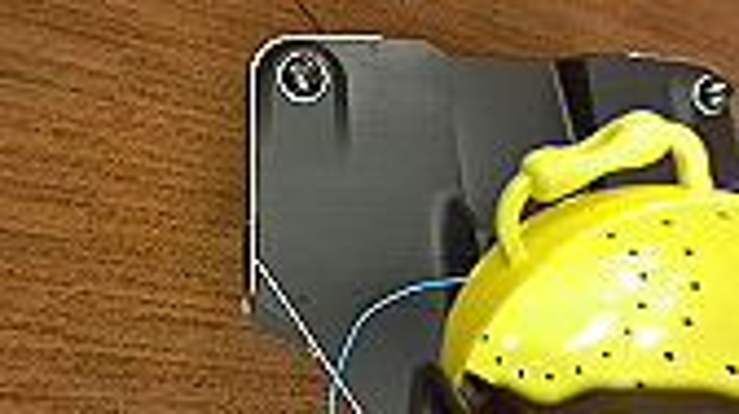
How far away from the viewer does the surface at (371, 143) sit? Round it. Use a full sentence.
The surface at (371, 143) has a depth from the camera of 45 cm.
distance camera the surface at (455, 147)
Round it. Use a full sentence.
The photo places the surface at (455, 147) at a depth of 47 cm.
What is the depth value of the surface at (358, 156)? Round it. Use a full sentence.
The surface at (358, 156) appears at a camera distance of 45 cm.
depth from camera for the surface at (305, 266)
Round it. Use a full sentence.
The distance between the lens and the surface at (305, 266) is 42 cm.
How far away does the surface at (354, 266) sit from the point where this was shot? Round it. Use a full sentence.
The scene depth at the surface at (354, 266) is 43 cm.
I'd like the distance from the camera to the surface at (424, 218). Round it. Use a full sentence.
Relative to the camera, the surface at (424, 218) sits at a depth of 45 cm.
